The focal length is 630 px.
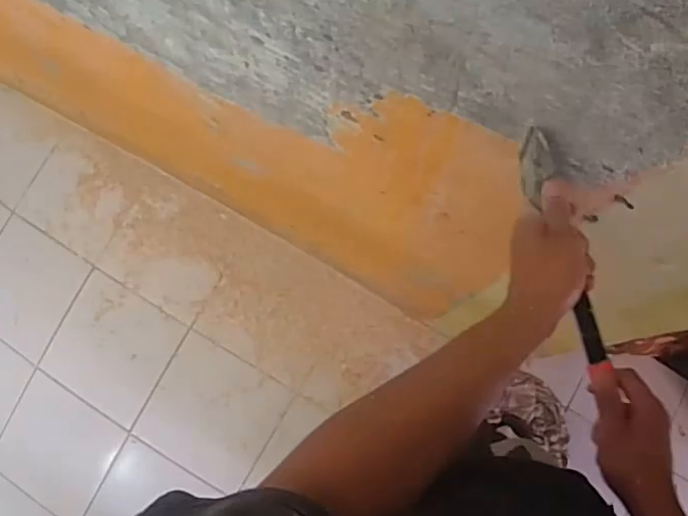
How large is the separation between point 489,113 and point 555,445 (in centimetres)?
111.1

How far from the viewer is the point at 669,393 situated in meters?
1.47

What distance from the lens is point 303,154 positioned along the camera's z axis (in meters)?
0.89

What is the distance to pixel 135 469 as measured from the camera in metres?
1.38

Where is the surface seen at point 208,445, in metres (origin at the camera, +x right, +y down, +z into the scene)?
(-0.313, 0.429, 1.379)

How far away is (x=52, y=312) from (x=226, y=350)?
47.0 cm

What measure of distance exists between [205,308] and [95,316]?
11.13 inches

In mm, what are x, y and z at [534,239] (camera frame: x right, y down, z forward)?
(159, -16, 506)

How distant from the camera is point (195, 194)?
1.52 m

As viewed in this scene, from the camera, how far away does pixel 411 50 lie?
1.669 ft

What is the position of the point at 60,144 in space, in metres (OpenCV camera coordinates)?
(-0.766, -0.319, 1.565)

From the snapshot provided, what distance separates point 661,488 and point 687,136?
291mm

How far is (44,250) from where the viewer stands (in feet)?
4.87

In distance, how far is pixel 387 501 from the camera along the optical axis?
1.285 feet

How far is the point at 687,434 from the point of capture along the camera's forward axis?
1.46 metres

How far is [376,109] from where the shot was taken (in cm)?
64.7
